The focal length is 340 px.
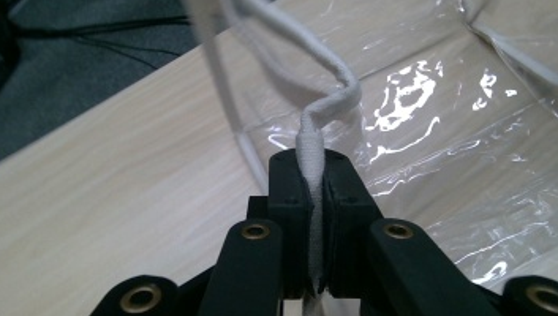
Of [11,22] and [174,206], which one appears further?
[11,22]

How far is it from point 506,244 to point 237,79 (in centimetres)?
26.4

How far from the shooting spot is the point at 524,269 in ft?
0.769

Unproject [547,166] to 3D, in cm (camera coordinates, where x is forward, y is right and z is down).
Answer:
(26.1, 20.5, 0.7)

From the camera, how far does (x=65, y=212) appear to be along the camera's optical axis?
0.999 feet

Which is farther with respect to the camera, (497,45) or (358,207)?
(497,45)

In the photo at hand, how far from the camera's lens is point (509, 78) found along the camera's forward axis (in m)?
0.297

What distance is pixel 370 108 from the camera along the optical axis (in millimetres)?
305

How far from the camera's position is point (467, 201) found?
10.18 inches

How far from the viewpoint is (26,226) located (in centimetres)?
30.4

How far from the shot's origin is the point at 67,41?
1358mm

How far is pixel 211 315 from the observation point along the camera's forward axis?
0.168 ft

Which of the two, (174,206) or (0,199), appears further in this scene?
(0,199)

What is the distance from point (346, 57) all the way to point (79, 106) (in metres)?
1.164

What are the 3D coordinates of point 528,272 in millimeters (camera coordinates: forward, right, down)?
(233, 171, 78)

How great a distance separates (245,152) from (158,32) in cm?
119.3

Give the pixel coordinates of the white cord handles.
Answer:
[313,141]

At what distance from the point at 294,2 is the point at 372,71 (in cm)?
12.5
